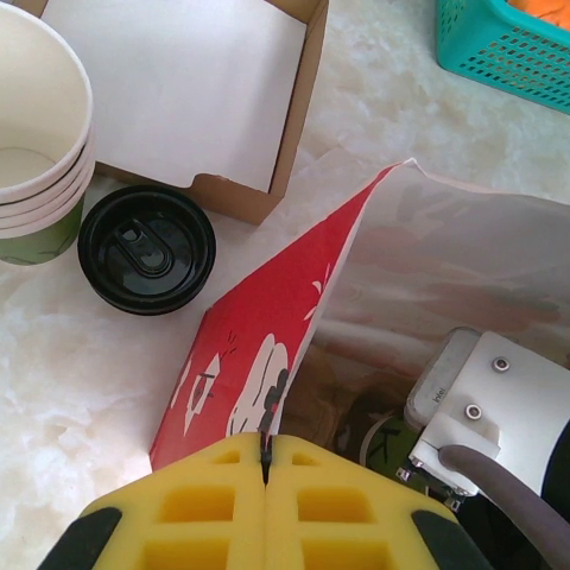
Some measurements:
What's farther from the viewpoint: the green cup near (377,443) or the open cardboard box near (189,96)?
The farther one is the open cardboard box.
How far does the loose black lid near (146,249) lie from the point of view of this shot?
Looks like 32.7 cm.
I'm curious how wide the loose black lid near (146,249) is.
About 9.0 cm, judging by the image.
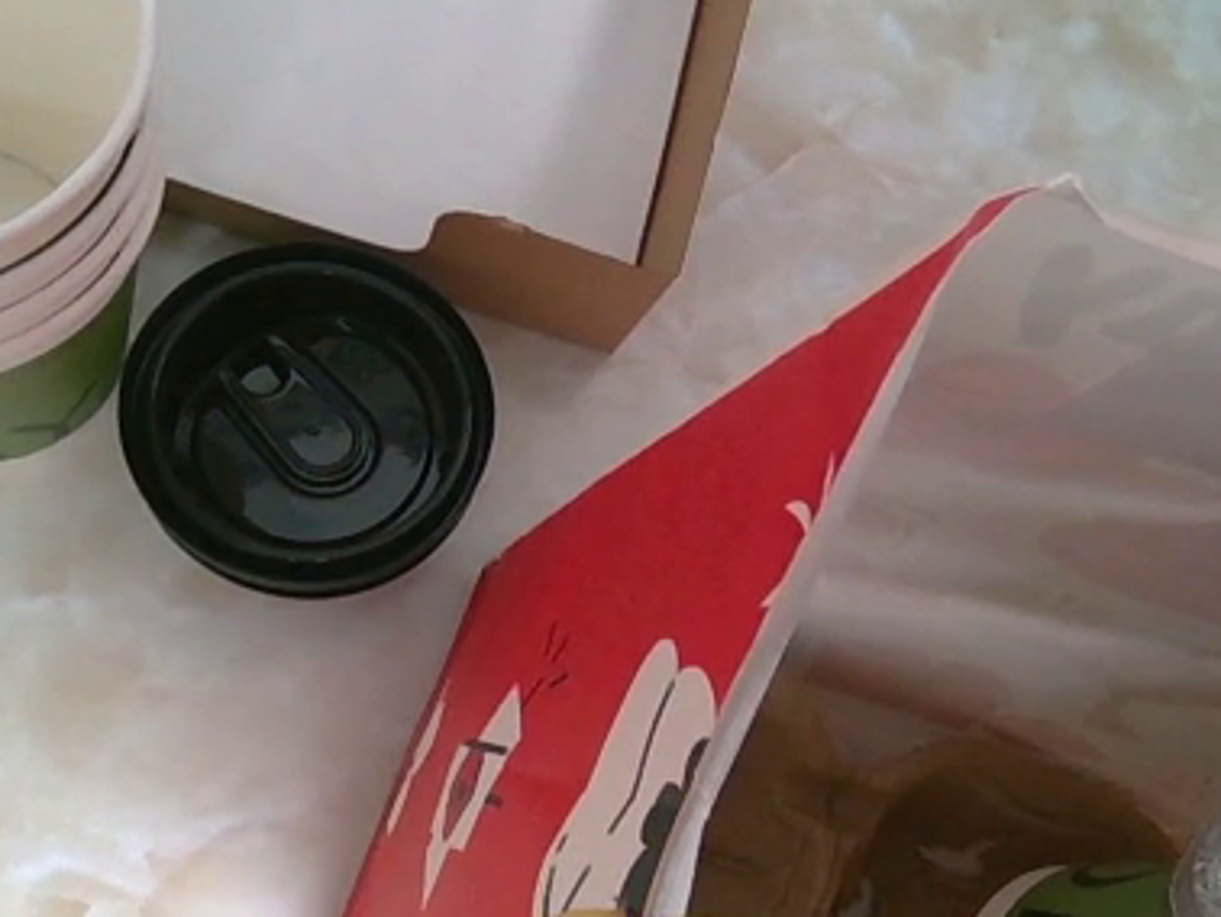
How far does the loose lid near (305,414) lie from the point of view of this shot?
Looks like 32.7 cm.
I'm curious how wide the loose lid near (305,414) is.
About 8.9 cm, judging by the image.
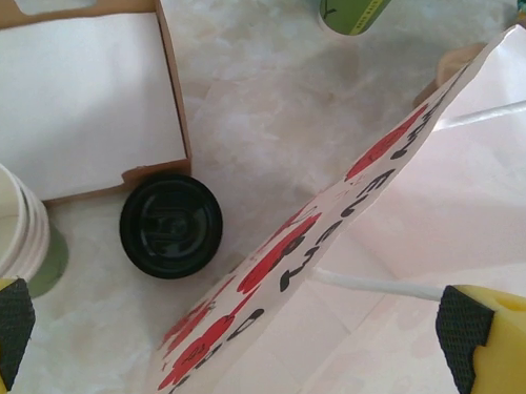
How far does the loose black lid near (170,225) lie from the point of view of this shot?
Looks like 37.0 cm.
